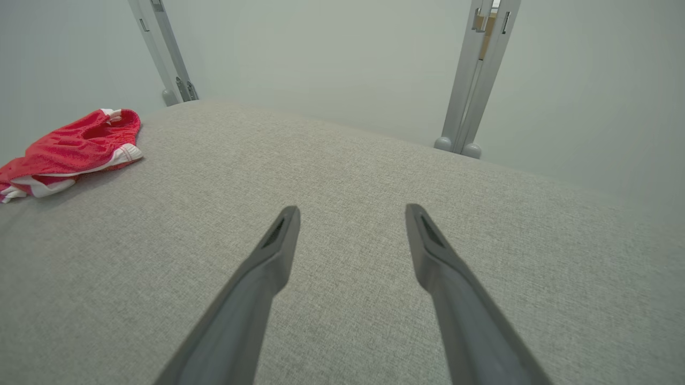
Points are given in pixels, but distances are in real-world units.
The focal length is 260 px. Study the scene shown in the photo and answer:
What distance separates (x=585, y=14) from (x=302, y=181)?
1.706 feet

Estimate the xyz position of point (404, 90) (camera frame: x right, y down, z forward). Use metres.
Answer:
(0.150, -0.239, 0.622)

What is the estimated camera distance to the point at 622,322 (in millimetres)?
173

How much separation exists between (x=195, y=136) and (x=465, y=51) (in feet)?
1.699

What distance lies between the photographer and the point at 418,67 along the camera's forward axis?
0.576 meters

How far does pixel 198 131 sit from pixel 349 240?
12.56 inches

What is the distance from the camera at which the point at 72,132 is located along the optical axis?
0.366 metres

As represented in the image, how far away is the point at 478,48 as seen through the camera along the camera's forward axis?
50.2 centimetres

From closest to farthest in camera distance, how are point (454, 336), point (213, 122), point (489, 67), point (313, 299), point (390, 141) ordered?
point (454, 336) → point (313, 299) → point (390, 141) → point (213, 122) → point (489, 67)

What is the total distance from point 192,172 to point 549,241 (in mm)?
381

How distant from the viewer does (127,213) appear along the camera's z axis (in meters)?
0.270

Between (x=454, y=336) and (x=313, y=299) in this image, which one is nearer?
(x=454, y=336)

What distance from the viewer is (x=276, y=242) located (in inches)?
3.45

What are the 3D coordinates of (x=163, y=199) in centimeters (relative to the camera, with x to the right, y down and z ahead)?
(-19.1, 0.9, 28.2)

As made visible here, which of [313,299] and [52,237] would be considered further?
[52,237]

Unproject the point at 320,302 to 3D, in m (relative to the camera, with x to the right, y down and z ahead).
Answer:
(-0.015, 0.080, 0.191)

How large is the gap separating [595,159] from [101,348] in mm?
759

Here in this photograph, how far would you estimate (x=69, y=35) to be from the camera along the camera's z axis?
25.62 inches

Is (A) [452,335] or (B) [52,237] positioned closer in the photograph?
(A) [452,335]

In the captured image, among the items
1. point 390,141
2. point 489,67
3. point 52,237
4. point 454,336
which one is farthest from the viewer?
point 489,67

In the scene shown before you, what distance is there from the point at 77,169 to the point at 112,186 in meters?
0.039

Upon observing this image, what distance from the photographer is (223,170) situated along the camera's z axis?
0.317 meters

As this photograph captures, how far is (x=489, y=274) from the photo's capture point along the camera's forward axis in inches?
8.04
